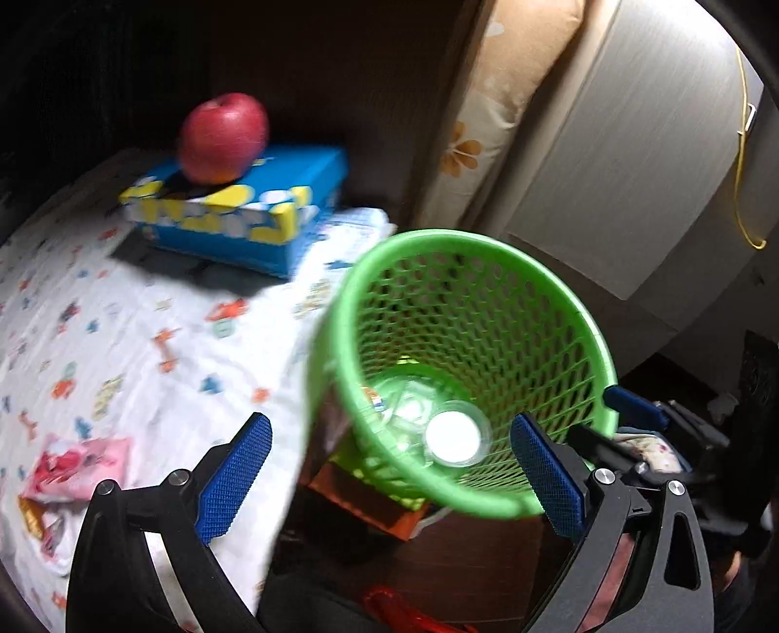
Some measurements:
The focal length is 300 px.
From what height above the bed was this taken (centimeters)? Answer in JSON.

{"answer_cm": 21.4}

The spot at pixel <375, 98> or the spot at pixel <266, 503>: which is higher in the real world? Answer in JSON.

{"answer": "spot at pixel <375, 98>"}

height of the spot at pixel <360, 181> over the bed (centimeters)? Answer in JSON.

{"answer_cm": 3.7}

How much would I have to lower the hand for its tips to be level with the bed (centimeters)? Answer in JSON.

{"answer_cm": 8.8}

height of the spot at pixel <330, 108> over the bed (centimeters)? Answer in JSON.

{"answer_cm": 12.6}

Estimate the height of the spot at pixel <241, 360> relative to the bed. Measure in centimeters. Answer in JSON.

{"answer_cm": 0.0}

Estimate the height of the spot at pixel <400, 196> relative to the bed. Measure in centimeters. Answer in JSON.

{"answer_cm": 2.7}

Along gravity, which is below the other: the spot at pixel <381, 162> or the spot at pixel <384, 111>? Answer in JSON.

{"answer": "spot at pixel <381, 162>"}

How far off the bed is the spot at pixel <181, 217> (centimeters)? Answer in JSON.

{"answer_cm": 6.6}

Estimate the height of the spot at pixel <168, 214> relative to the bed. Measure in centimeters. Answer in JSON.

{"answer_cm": 6.8}

